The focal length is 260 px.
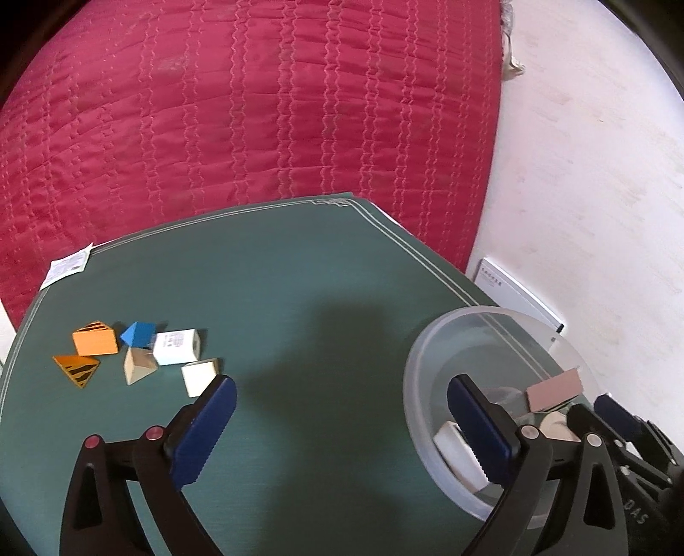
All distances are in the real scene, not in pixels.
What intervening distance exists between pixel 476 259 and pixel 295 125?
2.641ft

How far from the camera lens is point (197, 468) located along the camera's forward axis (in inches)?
2.54

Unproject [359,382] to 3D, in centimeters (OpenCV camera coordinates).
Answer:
(1.4, 7.3, 22.5)

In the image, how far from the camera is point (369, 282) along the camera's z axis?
1.113 feet

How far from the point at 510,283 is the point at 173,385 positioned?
954mm

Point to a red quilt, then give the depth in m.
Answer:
(257,120), 0.435 m

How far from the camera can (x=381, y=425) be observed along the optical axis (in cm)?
19.4

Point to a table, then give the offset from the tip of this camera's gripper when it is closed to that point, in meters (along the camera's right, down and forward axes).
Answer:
(299, 308), offset (-0.049, -0.025, 0.162)

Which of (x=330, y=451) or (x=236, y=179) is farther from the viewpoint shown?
(x=236, y=179)

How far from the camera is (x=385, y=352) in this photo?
0.254 metres

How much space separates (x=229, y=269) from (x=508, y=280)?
2.835 feet

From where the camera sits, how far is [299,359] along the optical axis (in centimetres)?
24.0

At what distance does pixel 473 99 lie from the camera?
54.3cm

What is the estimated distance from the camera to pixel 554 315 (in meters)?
0.628

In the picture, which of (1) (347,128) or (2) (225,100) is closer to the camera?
(2) (225,100)

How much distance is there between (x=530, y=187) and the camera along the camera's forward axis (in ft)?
2.055

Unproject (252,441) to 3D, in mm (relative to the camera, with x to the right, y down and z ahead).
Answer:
(-70, 109, 174)

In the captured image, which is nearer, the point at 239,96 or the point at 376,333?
the point at 376,333
